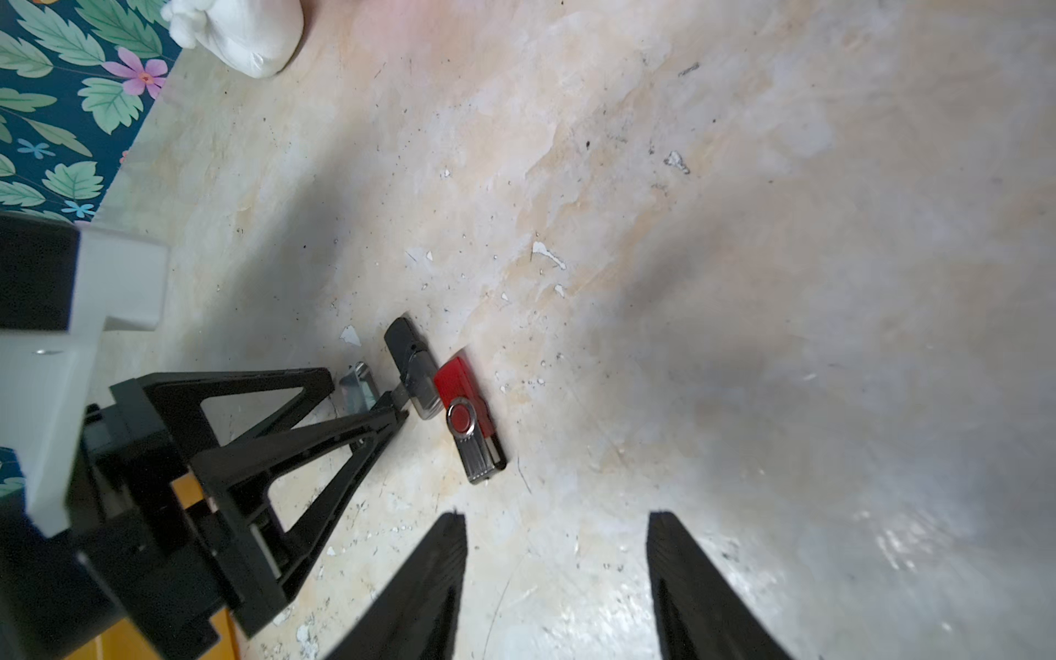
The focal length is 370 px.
1. How much does the red drive seen at <471, 424> measure along its longest side (centimeters)? No need to be exact. Answer in a sentence.
At its longest, the red drive seen at <471, 424> measures roughly 5 centimetres.
2. Measure the width of the red drive seen at <471, 424> from the image. (in centimeters) No need to be exact. Answer in a sentence.
To fit around the red drive seen at <471, 424>, the fingers should spread 2 centimetres.
3. What is the distance between the camera and the red drive seen at <471, 424> (centimeters)? No need to be exact. Answer in a sentence.
Seen from the camera, the red drive seen at <471, 424> lies at a depth of 17 centimetres.
